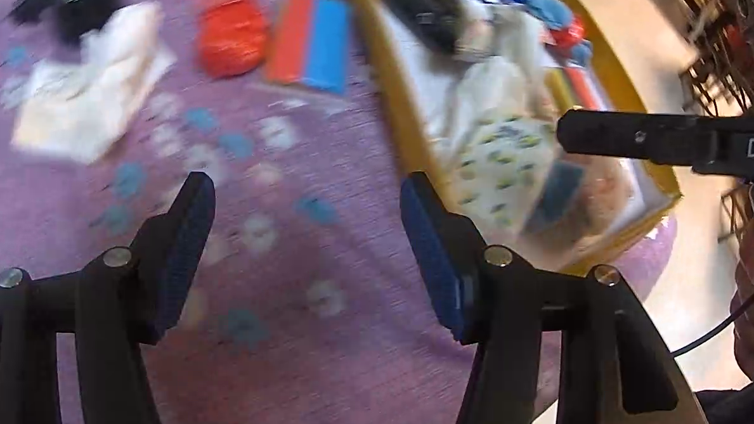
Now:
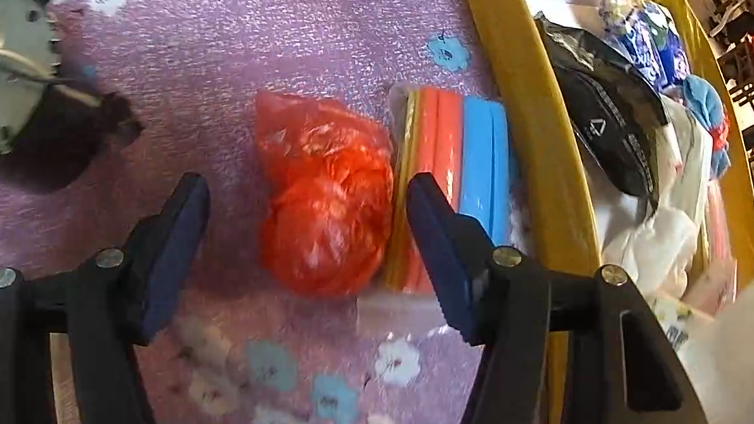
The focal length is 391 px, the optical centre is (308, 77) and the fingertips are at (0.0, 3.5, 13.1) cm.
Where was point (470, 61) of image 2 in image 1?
out of view
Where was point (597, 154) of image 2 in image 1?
[431, 36]
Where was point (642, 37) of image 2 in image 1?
out of view
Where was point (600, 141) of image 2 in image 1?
[433, 27]
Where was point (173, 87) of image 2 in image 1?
[163, 3]
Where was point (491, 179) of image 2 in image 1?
[333, 39]
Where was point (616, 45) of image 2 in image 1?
out of view
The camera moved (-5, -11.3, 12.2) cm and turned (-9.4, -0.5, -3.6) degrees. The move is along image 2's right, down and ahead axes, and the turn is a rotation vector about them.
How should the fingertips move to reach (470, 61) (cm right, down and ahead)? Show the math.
Same point in image 1: out of view, so can't triangulate
Depth by eye ≈ 18.7 cm
Right of the camera ≈ 8.3 cm
Down from the camera ≈ -0.8 cm
From the fingertips = (right, down, depth) − fingertips = (8.3, -0.8, 18.7) − (0.0, 3.5, 13.1) = (8.3, -4.3, 5.6) cm
Would closing now pinch that exact spot? no
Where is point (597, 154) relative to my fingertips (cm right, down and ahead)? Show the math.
Same point in image 1: (431, 36)
Lens distortion: too large to triangulate
Depth by eye ≈ 16.1 cm
Right of the camera ≈ 15.2 cm
Down from the camera ≈ 4.1 cm
From the fingertips = (right, down, depth) − fingertips = (15.2, 4.1, 16.1) − (0.0, 3.5, 13.1) = (15.2, 0.6, 3.0) cm
Would closing now pinch that exact spot? no
